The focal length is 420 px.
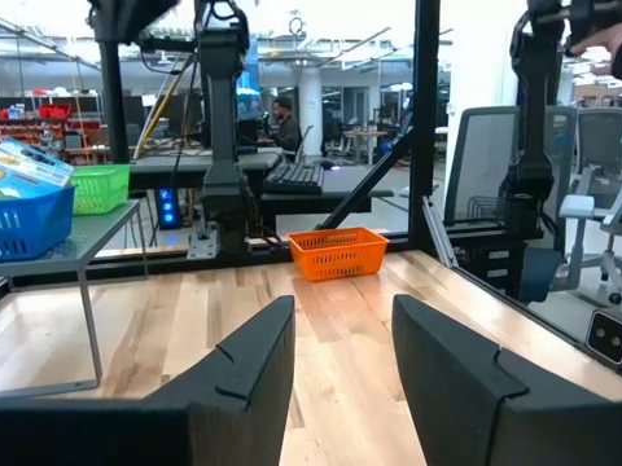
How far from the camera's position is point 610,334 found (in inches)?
16.22

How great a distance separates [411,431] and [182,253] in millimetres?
551

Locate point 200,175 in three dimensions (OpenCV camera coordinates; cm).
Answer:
(-29.0, -15.1, 109.7)

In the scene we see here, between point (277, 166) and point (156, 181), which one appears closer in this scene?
point (156, 181)

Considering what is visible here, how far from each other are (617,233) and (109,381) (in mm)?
2302

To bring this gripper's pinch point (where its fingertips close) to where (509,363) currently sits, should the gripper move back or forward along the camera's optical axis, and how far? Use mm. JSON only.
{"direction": "back", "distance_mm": 40}

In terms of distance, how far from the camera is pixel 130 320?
21.91 inches

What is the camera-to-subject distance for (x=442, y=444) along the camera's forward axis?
3.07 inches

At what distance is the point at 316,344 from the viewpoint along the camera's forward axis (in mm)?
481

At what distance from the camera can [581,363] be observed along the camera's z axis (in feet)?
1.41

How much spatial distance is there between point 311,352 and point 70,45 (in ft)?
15.08

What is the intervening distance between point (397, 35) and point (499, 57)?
40.44 inches

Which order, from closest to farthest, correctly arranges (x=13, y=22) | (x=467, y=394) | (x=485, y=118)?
(x=467, y=394), (x=485, y=118), (x=13, y=22)

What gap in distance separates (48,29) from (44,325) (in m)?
4.42

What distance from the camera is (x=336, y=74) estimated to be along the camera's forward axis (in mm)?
3861

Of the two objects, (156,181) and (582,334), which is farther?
(156,181)

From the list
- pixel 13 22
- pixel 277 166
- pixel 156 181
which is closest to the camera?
pixel 156 181

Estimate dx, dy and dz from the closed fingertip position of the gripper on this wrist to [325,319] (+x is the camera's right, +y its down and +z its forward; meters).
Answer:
(0.010, 0.091, 0.434)

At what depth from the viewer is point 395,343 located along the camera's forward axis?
0.10m

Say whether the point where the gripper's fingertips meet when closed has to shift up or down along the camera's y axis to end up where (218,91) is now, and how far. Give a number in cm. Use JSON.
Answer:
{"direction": "up", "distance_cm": 25.7}

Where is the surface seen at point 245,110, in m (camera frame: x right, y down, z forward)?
(-0.192, -0.357, 1.226)

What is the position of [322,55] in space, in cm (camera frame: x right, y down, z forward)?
(9.7, -161.4, 381.0)

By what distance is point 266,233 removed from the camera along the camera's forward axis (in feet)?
2.87

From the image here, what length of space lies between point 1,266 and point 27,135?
464.9 cm

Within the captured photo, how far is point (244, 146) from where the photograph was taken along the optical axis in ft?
4.50

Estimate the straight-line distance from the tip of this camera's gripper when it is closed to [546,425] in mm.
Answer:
62
